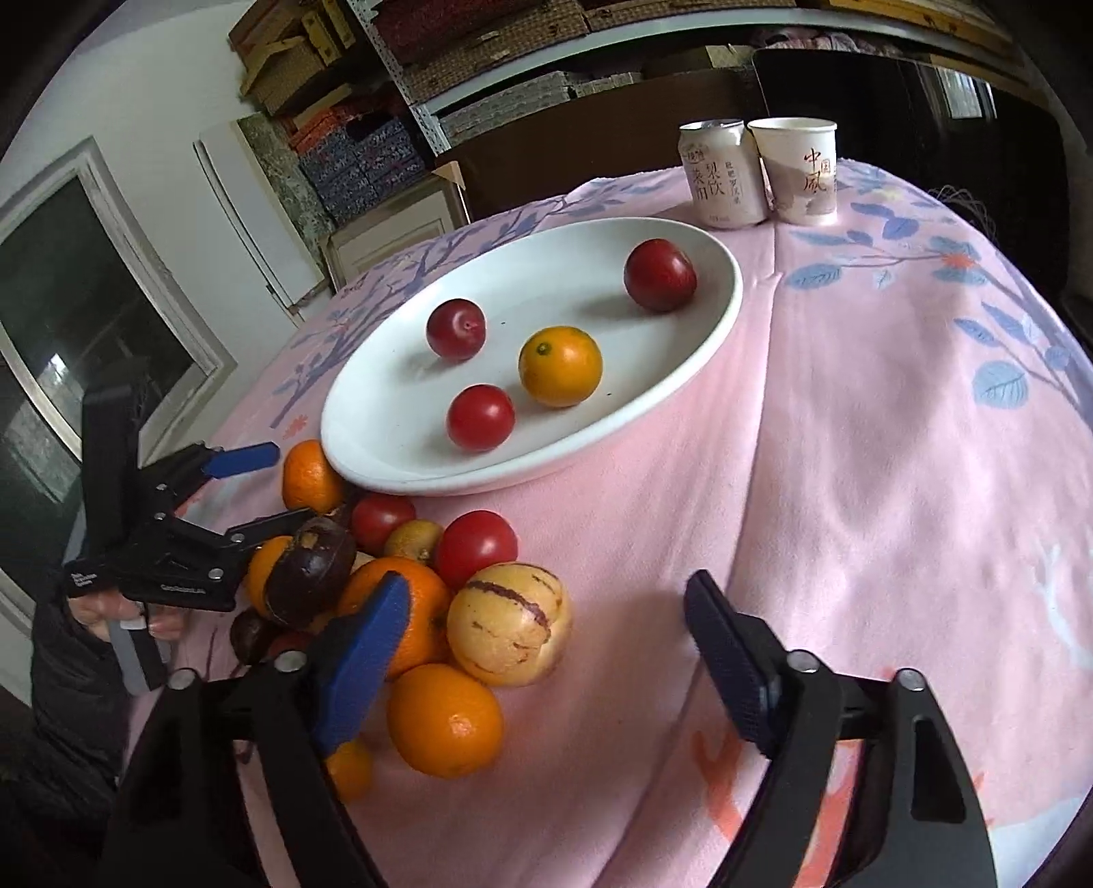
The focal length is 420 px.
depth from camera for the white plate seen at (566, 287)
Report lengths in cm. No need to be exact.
Its depth is about 28cm.
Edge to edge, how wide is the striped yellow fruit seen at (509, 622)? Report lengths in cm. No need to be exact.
I'd say 3cm.
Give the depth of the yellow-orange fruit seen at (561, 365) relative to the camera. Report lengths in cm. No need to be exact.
The depth is 18cm.
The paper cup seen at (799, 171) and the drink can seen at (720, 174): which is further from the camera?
Farther: the drink can
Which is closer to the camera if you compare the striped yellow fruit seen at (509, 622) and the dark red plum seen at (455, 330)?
Should be the striped yellow fruit.
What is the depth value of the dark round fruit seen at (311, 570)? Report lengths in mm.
I'd estimate 110mm.
